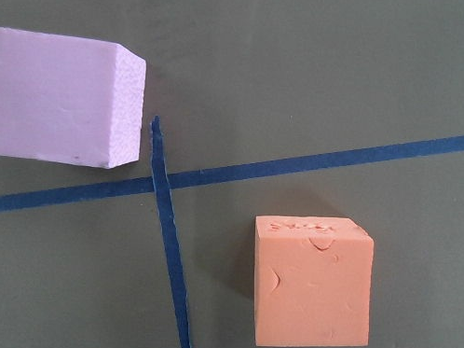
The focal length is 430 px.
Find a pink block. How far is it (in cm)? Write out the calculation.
Pixel: (62, 96)
Endpoints: (51, 160), (67, 36)
Size in pixels = √((67 - 51)² + (160 - 36)²) = 125 px
Physical size ≈ 5.8 cm
Depth = focal length × physical size / size in pixels = 430 × 5.8 / 125 = 20.0 cm
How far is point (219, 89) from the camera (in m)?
0.267
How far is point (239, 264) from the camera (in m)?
0.283
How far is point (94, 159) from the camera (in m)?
0.209
